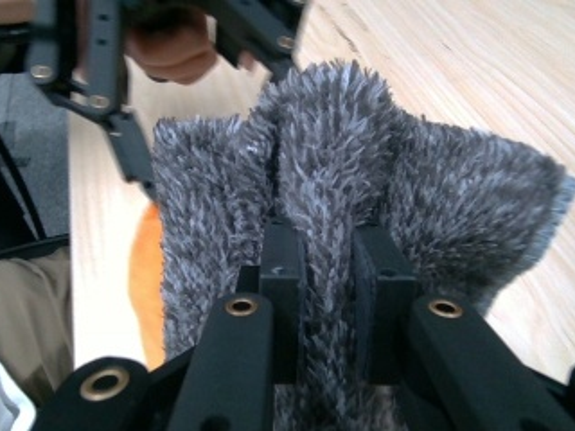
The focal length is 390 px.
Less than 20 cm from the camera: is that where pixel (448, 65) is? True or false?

False.

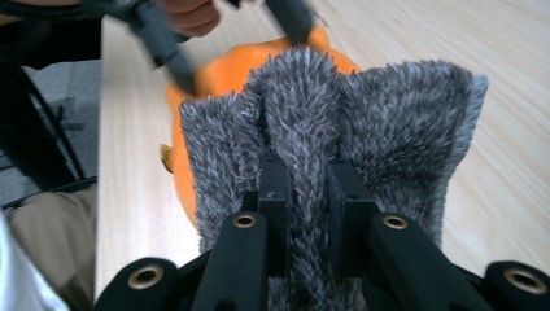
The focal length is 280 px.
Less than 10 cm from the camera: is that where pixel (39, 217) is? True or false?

False.

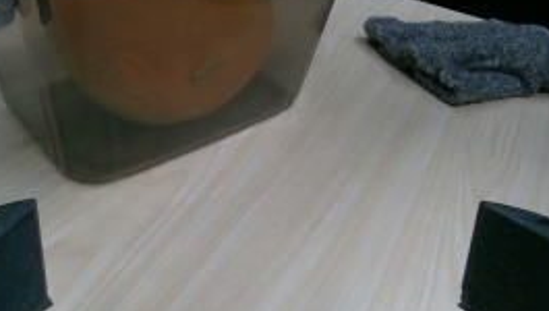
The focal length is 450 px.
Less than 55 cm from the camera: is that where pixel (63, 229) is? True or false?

True.

